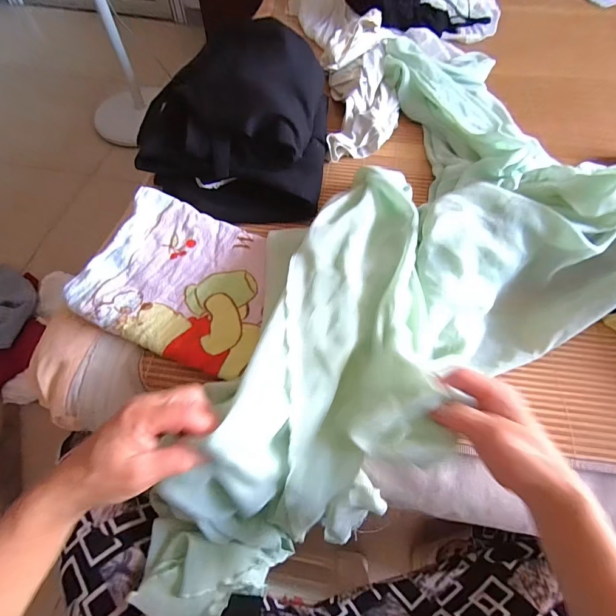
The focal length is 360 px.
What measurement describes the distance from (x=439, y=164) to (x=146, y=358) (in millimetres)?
514

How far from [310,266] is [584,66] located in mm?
912

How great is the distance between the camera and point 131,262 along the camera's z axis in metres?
0.47

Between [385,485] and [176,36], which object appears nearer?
[385,485]

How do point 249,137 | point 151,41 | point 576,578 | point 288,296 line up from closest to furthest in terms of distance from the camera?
point 576,578, point 288,296, point 249,137, point 151,41

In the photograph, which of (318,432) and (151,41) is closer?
(318,432)

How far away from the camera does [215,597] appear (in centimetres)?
37.4

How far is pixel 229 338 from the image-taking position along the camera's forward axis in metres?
0.42

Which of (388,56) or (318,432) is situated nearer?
(318,432)

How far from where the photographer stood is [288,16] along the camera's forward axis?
2.919 feet

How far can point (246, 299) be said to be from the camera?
1.470 feet

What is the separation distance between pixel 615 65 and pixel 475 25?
32.6 centimetres

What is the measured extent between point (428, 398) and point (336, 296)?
5.27 inches

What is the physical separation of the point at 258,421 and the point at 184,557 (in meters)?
0.21

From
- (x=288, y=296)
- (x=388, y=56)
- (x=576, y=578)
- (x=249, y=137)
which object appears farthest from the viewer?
(x=388, y=56)

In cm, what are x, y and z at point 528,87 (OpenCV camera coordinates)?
(46.9, -46.9, 76.7)

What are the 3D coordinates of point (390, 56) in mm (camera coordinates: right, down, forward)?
(154, -467, 671)

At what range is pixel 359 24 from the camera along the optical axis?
0.67m

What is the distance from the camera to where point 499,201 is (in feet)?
1.37

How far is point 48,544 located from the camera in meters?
0.25

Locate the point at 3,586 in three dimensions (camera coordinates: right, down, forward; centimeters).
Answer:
(-19.7, 18.1, 23.4)

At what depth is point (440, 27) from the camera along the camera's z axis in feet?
2.62

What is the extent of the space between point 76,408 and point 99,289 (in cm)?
14.2
